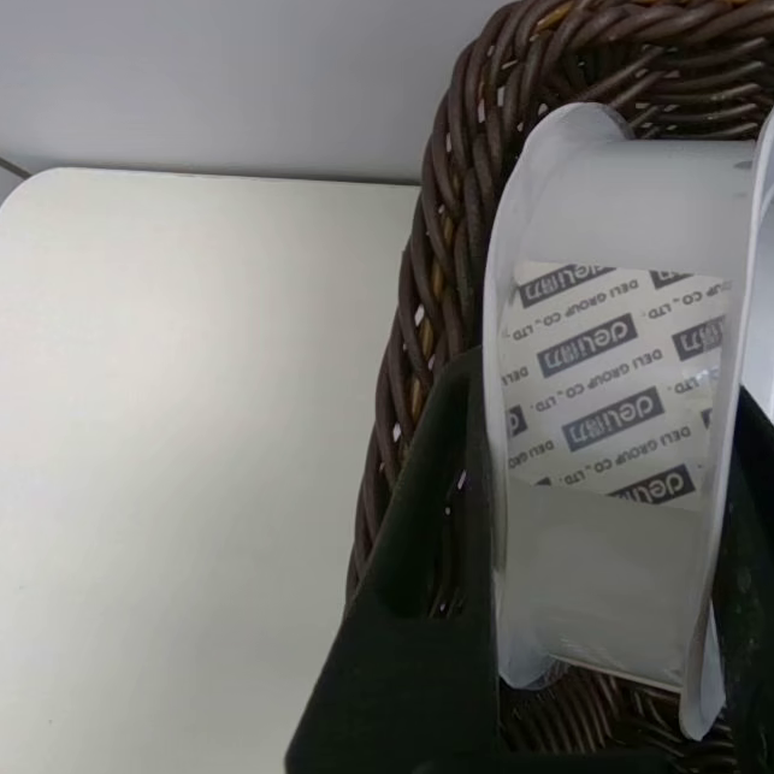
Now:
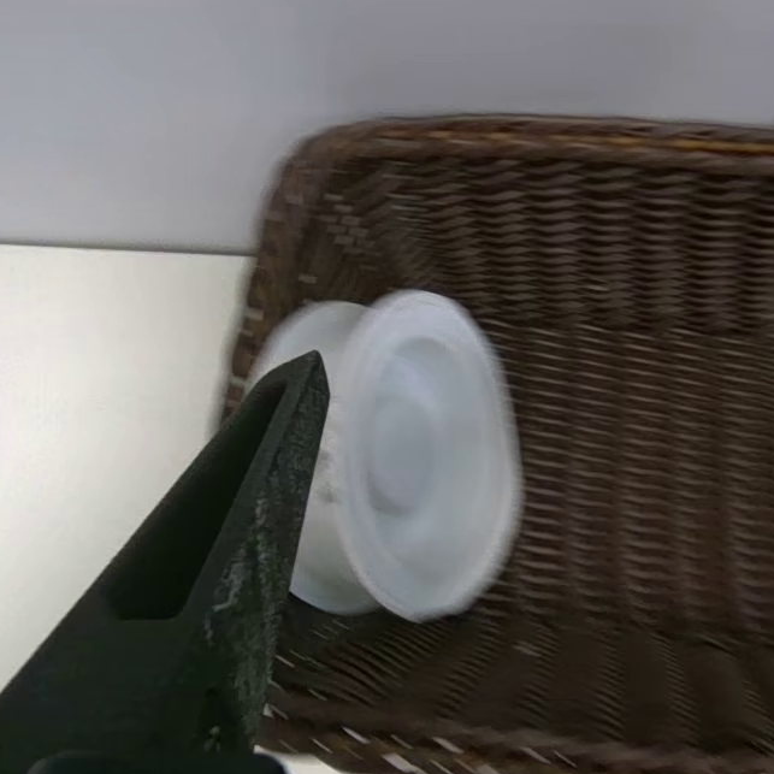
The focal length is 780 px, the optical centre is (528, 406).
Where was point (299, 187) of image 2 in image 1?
[489, 96]
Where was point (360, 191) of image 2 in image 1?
[585, 101]
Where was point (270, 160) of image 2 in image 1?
[431, 48]
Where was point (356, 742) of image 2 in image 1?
out of view
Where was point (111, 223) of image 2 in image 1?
[214, 141]
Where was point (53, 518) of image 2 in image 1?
[157, 530]
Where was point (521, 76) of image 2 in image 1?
out of view
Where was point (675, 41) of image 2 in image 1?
out of view
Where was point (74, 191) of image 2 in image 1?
[162, 100]
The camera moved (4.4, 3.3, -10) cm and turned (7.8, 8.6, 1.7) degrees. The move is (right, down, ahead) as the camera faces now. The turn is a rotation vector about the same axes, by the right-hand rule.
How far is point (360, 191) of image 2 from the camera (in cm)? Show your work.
In image 1: (585, 101)
Lens distortion: small
With the camera's turn undone = (585, 101) rotated by (-7.8, -8.6, -1.7) degrees = (460, 218)
Disparity in x = 460 − 360 = 100 px
Pixels from centre = 460 − 528 = -68 px
Depth = (focal length × move right − pixels from centre × move ahead) / disparity = (780 × 4.4 − (-68) × (-10)) / 100 = (3432 − 680) / 100 = 2752 / 100 = 27.5 cm
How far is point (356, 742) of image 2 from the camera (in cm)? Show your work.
In image 1: out of view, so can't triangulate
Depth by eye ≈ 20.6 cm
